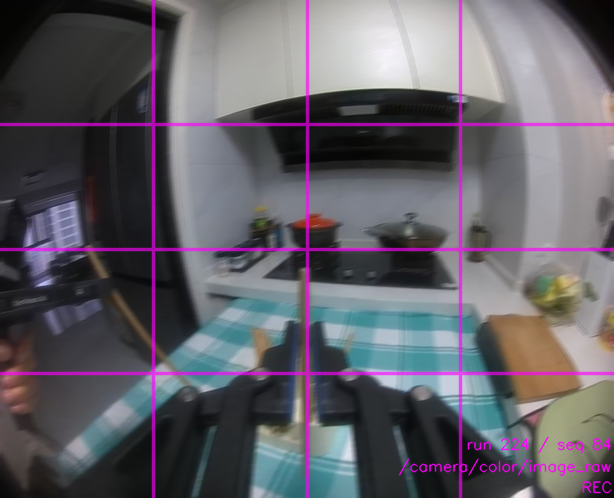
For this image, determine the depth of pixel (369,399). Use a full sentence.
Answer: The depth of pixel (369,399) is 6.2 cm.
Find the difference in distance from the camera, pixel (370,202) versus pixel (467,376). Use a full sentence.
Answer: Measured from the camera, pixel (370,202) sits behind pixel (467,376) by 75.2 cm.
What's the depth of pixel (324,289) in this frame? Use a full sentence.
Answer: From the lens, pixel (324,289) is about 80.7 cm away.
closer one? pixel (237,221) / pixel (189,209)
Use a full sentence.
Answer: Between pixel (237,221) and pixel (189,209), the one that comes first in depth is pixel (189,209).
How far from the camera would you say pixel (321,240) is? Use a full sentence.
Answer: The distance from the camera to pixel (321,240) is 98.5 cm.
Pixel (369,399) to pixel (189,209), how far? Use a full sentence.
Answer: The distance from pixel (369,399) to pixel (189,209) is 92.2 cm.
